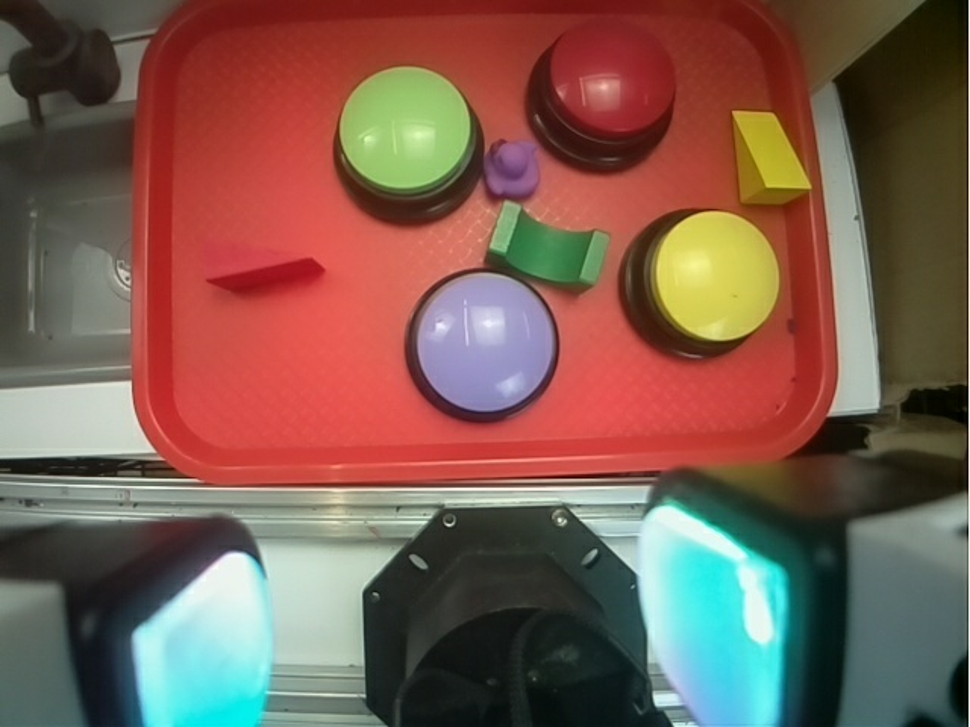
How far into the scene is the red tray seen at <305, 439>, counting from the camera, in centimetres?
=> 29.5 cm
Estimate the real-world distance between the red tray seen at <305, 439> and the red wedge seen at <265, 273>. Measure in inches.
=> 3.9 in
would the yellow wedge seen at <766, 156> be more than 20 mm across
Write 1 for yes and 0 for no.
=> 1
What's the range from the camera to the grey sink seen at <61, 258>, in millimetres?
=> 306 mm
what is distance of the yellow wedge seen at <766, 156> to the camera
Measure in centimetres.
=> 28.9 cm
